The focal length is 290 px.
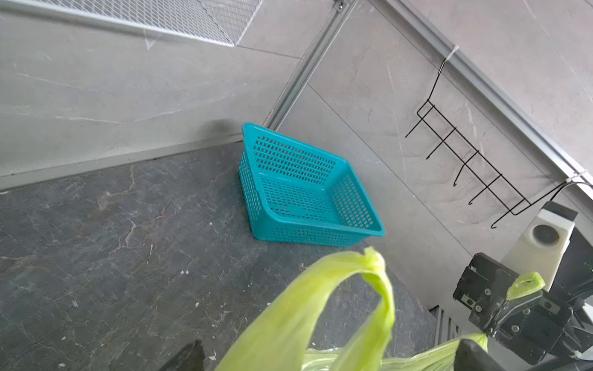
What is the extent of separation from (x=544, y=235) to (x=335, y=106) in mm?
642

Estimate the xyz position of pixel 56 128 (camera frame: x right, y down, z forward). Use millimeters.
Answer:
(-332, -73, 449)

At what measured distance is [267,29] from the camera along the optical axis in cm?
62.4

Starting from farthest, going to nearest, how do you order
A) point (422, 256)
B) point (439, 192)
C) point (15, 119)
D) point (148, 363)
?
point (422, 256) → point (439, 192) → point (15, 119) → point (148, 363)

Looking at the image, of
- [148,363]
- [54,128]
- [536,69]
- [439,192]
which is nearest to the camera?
[148,363]

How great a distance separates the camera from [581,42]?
525 mm

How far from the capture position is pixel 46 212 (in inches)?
16.80

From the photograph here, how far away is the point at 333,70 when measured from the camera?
81.1cm

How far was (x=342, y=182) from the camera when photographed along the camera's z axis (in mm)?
835

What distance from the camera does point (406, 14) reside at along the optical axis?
2.198 feet

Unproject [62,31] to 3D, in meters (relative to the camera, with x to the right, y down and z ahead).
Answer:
(-0.267, -0.166, 0.376)

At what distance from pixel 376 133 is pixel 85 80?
0.624 meters

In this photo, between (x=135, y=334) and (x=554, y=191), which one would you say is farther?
(x=554, y=191)

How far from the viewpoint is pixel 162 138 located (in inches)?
24.27

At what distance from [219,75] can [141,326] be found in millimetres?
444

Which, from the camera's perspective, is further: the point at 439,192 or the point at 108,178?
the point at 439,192

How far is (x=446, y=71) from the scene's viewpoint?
66.6 centimetres

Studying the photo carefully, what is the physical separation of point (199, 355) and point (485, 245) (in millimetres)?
819

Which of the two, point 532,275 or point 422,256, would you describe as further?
point 422,256

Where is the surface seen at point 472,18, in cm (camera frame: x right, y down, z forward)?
(39.7, -35.1, 61.6)

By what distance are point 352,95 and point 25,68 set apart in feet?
2.106

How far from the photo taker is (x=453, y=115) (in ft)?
2.227

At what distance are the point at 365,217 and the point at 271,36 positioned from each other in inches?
18.14
